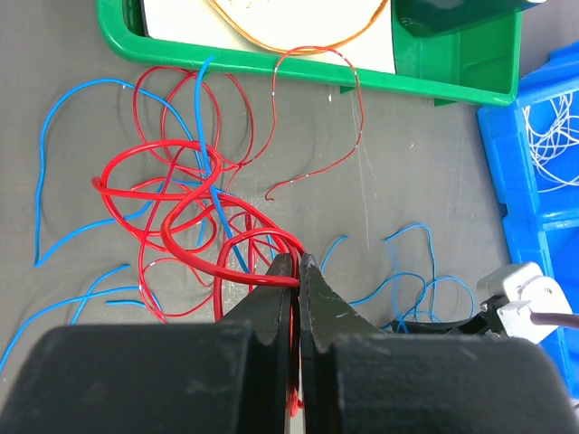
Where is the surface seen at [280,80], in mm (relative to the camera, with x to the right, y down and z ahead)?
(-11, -114, 291)

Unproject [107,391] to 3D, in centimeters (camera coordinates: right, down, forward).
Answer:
(-1.6, 1.5, 3.1)

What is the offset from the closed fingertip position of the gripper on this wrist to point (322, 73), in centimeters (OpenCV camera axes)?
(1.8, -11.6, 8.8)

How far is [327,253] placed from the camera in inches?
13.12

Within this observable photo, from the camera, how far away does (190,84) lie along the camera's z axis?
25.5 cm

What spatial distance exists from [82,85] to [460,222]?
1.329 feet

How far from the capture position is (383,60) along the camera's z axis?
309 millimetres

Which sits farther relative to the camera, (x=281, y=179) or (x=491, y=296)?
(x=281, y=179)

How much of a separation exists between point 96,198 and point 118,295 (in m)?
0.069

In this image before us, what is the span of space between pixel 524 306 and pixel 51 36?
13.24 inches

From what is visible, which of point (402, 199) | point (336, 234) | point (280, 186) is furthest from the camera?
point (402, 199)

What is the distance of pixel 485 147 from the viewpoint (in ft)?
1.386

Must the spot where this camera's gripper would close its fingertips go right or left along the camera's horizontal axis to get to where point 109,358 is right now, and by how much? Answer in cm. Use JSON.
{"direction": "left", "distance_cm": 1.8}

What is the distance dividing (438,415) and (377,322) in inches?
14.50

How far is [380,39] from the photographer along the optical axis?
1.006 ft

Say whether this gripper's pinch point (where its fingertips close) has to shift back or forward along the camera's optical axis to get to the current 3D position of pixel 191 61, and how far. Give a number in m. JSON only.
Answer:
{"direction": "forward", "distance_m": 0.047}

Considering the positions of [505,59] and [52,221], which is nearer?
[52,221]

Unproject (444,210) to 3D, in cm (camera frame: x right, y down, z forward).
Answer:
(17.6, -0.9, 41.2)

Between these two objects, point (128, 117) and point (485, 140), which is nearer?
point (128, 117)

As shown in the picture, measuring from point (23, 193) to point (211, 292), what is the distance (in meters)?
0.141

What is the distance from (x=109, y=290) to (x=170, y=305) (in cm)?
4.4

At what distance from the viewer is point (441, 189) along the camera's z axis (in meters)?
0.404

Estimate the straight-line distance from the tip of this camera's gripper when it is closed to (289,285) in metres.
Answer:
0.045

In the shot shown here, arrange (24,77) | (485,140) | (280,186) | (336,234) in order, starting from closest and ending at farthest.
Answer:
(24,77) < (280,186) < (336,234) < (485,140)

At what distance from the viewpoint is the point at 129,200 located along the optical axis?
0.244 metres

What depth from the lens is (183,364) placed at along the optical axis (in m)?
0.032

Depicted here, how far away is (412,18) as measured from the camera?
32.7 centimetres
